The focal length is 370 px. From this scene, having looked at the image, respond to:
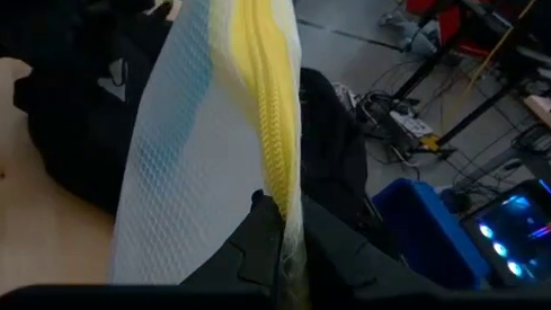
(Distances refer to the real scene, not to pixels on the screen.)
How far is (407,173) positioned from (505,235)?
68.4cm

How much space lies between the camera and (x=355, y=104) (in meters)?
2.947

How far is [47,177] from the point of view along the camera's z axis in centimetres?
37.6

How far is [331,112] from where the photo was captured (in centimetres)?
57.7

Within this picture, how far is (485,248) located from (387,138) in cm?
94.8

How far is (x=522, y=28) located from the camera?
222.7cm

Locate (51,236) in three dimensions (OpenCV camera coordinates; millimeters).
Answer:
(-219, 80, 343)

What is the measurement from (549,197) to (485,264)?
118.9cm

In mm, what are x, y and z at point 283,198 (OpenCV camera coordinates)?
(2, 11, 92)

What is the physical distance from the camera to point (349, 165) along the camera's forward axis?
1.782 ft

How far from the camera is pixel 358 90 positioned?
10.381 feet

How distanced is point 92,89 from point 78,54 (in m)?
0.054

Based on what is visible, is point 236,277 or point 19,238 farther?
point 19,238

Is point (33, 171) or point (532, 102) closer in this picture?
point (33, 171)

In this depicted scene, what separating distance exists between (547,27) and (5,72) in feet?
8.596

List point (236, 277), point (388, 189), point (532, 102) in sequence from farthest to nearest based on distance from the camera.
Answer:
point (532, 102) → point (388, 189) → point (236, 277)

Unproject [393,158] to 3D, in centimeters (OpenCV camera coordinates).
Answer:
(85.2, 2.3, 273.3)

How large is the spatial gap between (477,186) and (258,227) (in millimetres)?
2990

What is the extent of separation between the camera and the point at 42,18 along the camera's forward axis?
10.96 inches

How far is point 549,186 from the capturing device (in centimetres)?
230.5

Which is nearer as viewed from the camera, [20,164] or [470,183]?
[20,164]

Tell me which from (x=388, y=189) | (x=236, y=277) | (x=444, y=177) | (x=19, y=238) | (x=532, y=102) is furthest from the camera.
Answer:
(x=444, y=177)

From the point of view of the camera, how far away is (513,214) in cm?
233.6
